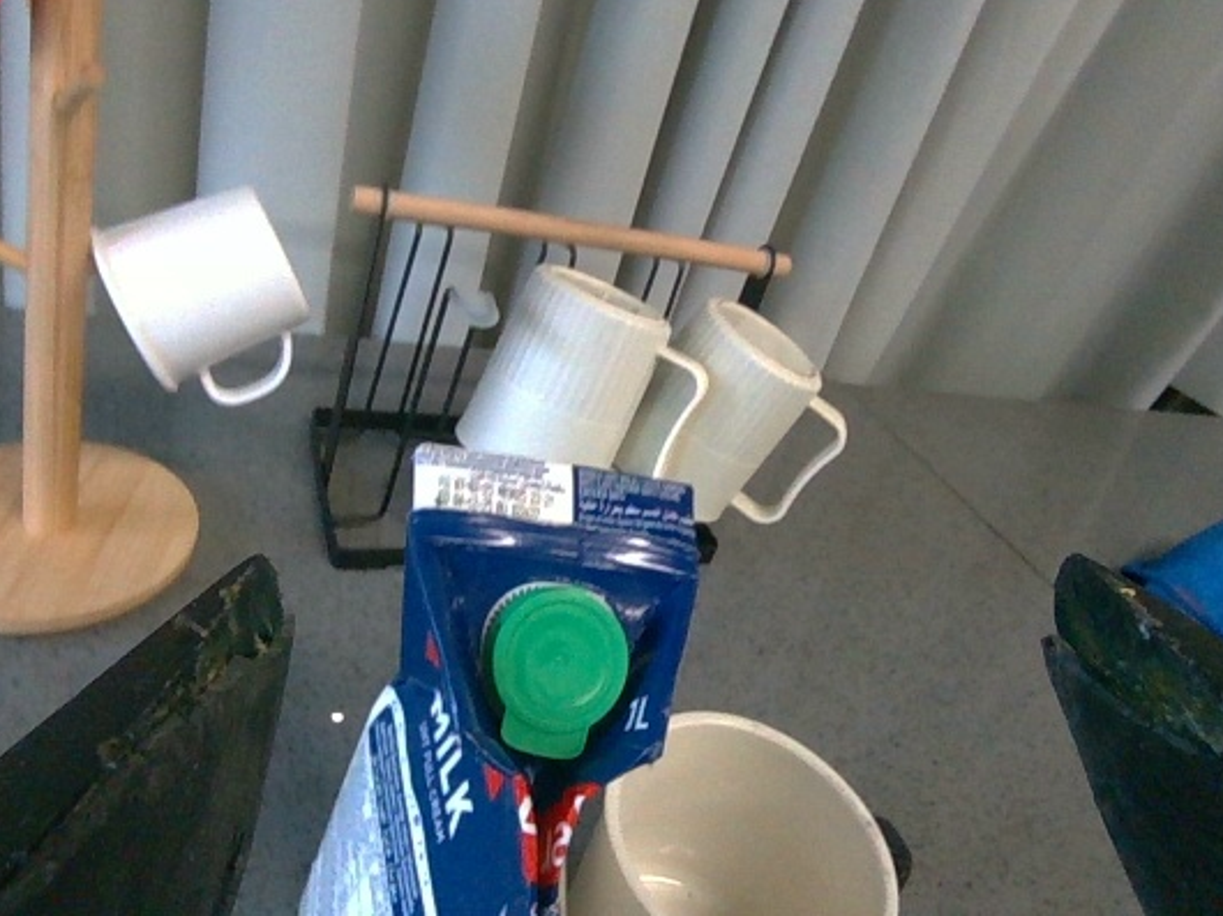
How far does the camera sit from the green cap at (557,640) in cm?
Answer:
roughly 18.2 centimeters
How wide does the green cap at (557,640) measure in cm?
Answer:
roughly 2.7 centimeters
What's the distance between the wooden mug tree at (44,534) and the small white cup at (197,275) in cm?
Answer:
roughly 14.6 centimeters
